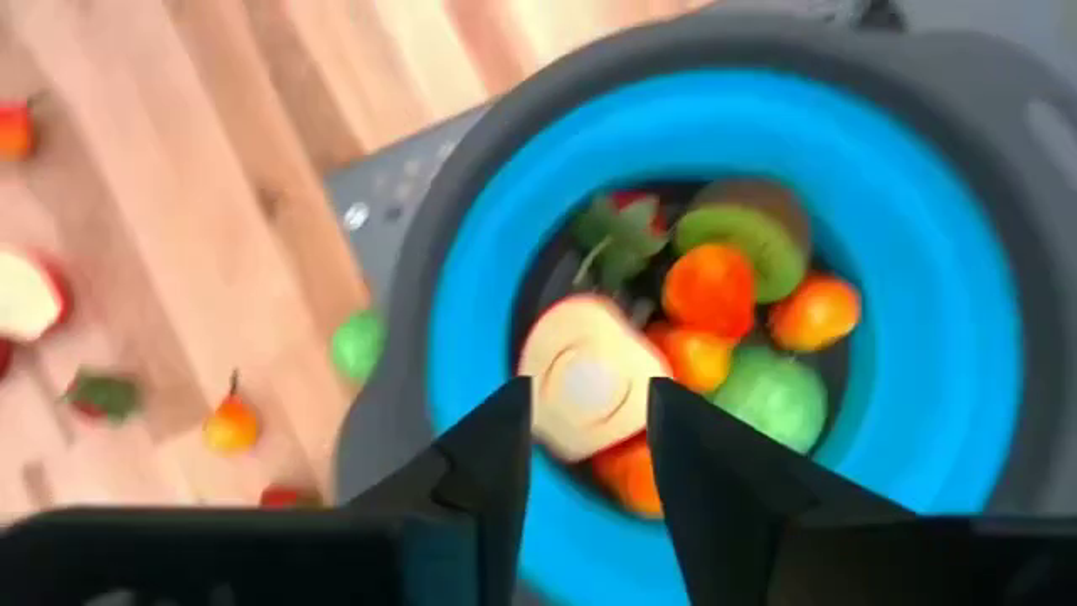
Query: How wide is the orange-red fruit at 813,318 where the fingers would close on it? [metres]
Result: 0.034 metres.
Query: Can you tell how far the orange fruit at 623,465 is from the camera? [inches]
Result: 8.1 inches.
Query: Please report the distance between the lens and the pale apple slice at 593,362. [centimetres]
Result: 20.1 centimetres.
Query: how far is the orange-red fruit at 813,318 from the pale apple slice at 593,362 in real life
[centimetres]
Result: 8.5 centimetres.
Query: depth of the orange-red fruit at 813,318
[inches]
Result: 8.1 inches.
